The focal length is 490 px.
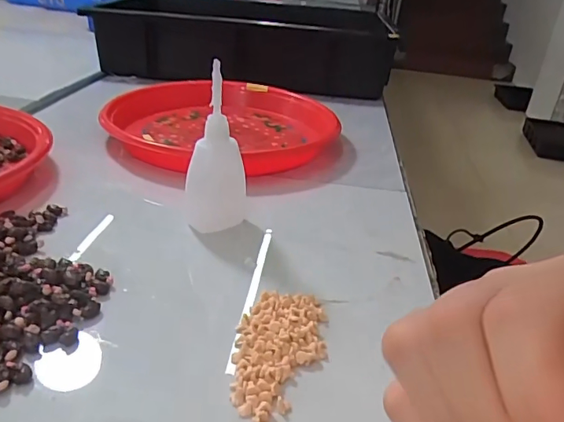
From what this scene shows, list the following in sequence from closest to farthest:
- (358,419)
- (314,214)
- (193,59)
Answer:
1. (358,419)
2. (314,214)
3. (193,59)

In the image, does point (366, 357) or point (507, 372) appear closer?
point (507, 372)

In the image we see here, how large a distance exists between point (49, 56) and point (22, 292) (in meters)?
0.93

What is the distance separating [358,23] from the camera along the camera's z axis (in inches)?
36.66

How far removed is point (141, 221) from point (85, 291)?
92mm

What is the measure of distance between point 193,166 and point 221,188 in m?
0.03

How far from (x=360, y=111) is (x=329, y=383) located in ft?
1.58

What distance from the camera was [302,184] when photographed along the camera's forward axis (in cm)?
43.7

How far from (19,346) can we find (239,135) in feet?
1.08

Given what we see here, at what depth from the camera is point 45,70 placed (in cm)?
107.1

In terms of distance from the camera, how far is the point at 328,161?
1.641 feet

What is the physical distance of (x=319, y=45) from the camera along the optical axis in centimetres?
69.0

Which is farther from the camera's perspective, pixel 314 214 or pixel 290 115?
pixel 290 115

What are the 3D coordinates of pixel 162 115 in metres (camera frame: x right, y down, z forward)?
(-0.133, -0.106, 0.547)

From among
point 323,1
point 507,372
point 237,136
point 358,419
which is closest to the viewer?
point 507,372

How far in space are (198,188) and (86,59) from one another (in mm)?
803

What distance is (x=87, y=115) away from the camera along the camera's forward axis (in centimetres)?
62.5

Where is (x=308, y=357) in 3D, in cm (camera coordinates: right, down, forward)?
(1.3, 7.3, 24.6)

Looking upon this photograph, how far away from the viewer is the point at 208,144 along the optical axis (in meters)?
0.33

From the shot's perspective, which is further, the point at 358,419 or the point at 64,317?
the point at 64,317

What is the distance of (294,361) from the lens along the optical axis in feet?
0.80

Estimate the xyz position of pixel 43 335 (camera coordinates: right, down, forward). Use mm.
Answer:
(-118, 62, 243)

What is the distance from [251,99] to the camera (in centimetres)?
60.5
